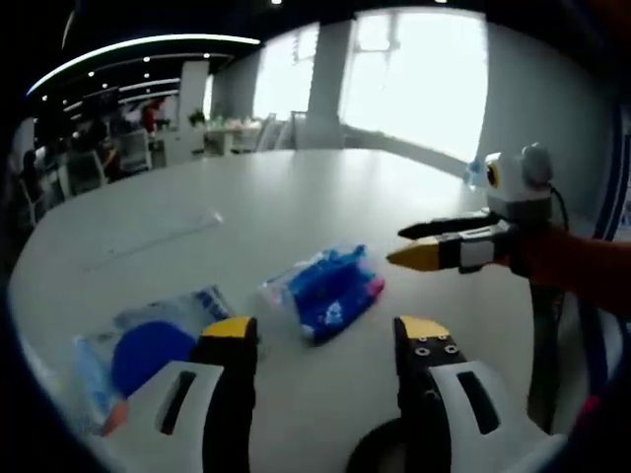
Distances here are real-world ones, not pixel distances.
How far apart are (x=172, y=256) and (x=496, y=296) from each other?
54.7cm

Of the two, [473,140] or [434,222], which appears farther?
[473,140]

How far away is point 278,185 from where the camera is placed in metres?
0.572

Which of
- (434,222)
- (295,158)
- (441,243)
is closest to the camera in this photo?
(441,243)

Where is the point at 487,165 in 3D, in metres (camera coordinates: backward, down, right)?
(-0.165, -0.070, 0.174)

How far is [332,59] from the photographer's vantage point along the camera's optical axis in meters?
2.150

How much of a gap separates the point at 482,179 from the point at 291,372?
6.888 ft

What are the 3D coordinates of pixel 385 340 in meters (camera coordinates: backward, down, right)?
(-0.199, 0.119, 0.066)

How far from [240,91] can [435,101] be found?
4.161 m

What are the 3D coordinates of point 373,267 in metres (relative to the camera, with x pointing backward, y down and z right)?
(-0.309, 0.055, 0.074)

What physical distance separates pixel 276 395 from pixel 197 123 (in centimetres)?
357.0

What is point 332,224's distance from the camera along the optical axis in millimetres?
413

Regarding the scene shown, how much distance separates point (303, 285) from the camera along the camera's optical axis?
200 mm

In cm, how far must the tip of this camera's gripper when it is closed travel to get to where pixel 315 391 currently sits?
9.3

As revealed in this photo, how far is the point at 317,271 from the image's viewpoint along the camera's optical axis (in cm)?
22.4

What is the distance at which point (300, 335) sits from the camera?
196mm

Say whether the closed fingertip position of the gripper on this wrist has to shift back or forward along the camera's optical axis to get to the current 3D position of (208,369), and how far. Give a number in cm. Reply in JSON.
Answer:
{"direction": "back", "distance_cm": 6.7}

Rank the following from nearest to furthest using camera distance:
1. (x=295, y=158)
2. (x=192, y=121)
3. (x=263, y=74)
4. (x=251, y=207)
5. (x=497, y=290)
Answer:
1. (x=497, y=290)
2. (x=251, y=207)
3. (x=295, y=158)
4. (x=192, y=121)
5. (x=263, y=74)

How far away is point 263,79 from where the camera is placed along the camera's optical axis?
3.194m

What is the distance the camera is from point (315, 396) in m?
0.139

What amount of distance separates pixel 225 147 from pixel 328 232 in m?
3.401

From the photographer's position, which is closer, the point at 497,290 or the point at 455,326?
the point at 455,326

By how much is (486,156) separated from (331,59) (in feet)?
7.510

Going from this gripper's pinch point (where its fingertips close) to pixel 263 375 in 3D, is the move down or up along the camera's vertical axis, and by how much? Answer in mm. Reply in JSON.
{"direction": "down", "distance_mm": 80}

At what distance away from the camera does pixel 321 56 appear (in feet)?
7.323

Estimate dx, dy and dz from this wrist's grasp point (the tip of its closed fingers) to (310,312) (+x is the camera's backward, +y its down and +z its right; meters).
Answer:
(-0.079, 0.033, -0.012)

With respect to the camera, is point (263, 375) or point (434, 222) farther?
point (434, 222)
